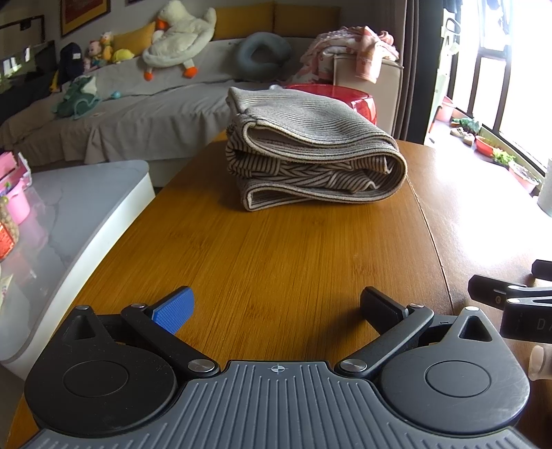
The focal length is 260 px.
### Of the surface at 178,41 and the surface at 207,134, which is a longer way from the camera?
The surface at 178,41.

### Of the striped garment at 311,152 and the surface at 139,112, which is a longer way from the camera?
The surface at 139,112.

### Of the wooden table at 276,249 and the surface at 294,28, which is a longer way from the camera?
The surface at 294,28.

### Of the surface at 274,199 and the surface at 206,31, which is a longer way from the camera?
The surface at 206,31.

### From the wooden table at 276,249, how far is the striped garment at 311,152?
0.083 m.

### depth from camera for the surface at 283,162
0.219 m.

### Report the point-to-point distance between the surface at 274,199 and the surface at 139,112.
1.075 m.

